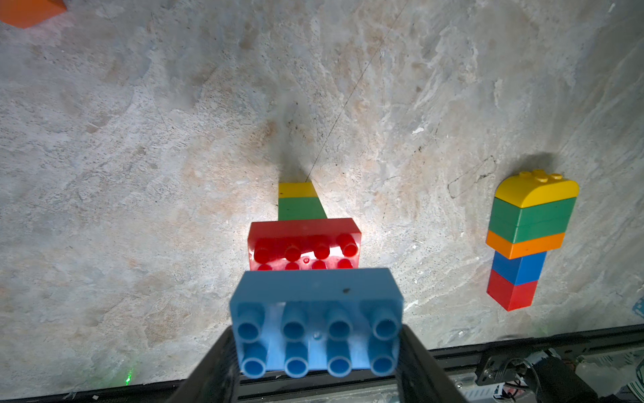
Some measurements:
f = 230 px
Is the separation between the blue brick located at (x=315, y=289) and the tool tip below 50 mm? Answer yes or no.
yes
